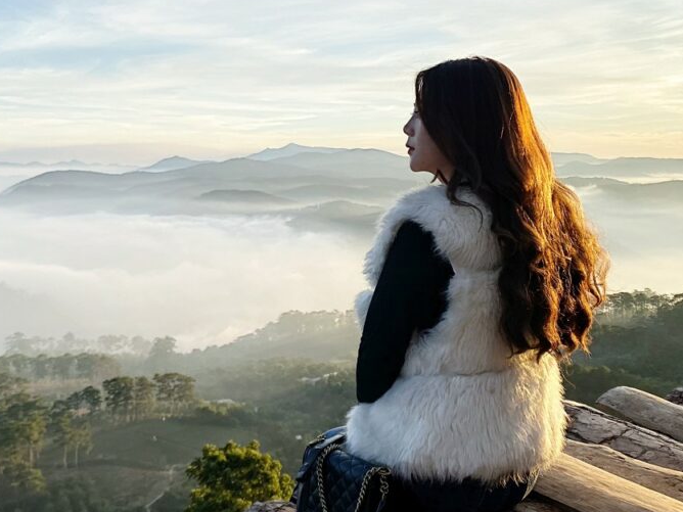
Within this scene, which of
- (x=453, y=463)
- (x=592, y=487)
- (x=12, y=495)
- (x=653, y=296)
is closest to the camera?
(x=453, y=463)

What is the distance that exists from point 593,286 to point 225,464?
10.9 metres

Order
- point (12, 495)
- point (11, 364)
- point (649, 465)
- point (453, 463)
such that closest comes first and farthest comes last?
point (453, 463)
point (649, 465)
point (12, 495)
point (11, 364)

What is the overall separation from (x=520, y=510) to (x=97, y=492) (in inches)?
1537

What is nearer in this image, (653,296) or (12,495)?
(12,495)

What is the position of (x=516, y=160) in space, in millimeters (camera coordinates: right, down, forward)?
(604, -331, 2237)

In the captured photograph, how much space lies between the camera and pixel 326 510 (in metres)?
2.55

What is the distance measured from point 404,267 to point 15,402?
5231 cm

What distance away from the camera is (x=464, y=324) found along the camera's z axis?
2.30 m

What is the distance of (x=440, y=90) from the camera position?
223 centimetres

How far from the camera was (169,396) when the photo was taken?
46236 millimetres

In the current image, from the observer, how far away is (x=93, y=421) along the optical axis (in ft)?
152

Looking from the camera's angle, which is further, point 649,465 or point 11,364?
point 11,364

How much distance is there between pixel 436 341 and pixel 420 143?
709 mm

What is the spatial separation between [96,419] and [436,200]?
4928 cm

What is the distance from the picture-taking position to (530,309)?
227 centimetres

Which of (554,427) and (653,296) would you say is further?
(653,296)

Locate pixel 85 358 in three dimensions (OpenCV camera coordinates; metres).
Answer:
(-27.99, 11.07, 70.55)

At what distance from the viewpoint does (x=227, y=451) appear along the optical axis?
41.3 ft

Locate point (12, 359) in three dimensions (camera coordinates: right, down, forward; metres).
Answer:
(-37.21, 11.61, 72.77)

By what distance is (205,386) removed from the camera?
61.7 m

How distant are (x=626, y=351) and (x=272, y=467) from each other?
97.1 feet

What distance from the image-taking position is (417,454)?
2385 millimetres
